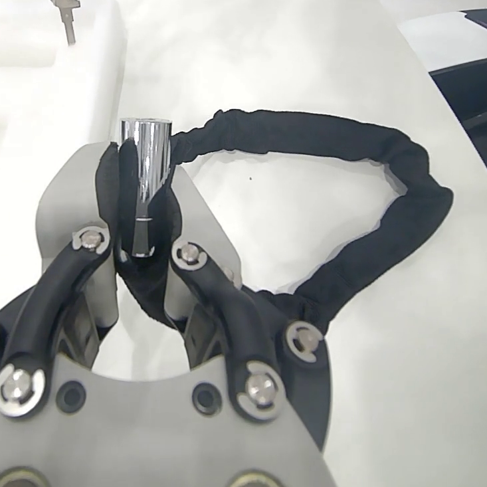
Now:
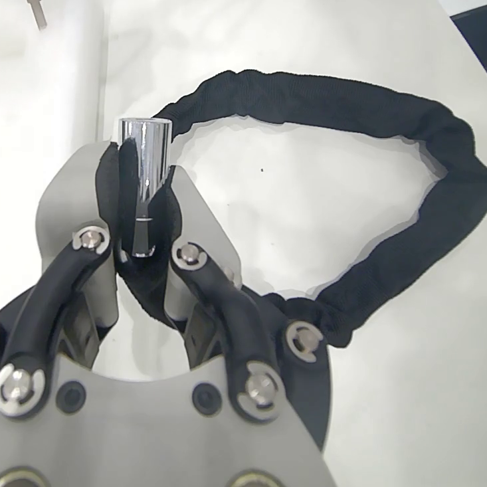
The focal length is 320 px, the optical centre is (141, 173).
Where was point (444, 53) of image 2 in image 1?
[413, 93]
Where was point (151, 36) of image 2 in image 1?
[162, 61]
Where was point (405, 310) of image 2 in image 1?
[368, 308]
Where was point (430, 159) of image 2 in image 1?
[393, 179]
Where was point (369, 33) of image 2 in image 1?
[348, 73]
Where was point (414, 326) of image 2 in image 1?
[376, 323]
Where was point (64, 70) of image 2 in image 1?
[86, 80]
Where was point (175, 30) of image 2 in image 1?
[183, 58]
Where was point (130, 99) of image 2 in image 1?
[139, 111]
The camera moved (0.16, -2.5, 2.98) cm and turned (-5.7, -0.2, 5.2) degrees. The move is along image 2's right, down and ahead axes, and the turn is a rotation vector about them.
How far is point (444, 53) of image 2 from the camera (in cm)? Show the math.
Same point in image 1: (413, 93)
Lens distortion: too large to triangulate
Estimated depth: about 21.1 cm
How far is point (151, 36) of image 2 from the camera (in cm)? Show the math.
Same point in image 1: (162, 61)
Lens distortion: small
Without the rotation = (162, 61) rotated by (5.7, 0.2, -5.2) degrees = (152, 22)
Disparity in y = 22 - 36 = -14 px
Pixels from centre = 22 - 173 = -151 px
Depth = (focal length * move down - pixels from centre * move ahead) / disparity = (320 * (-2.5) - (-151) * 2.98) / (-14) = (-800 - (-449.98)) / (-14) = -350.02 / (-14) = 25.0 cm
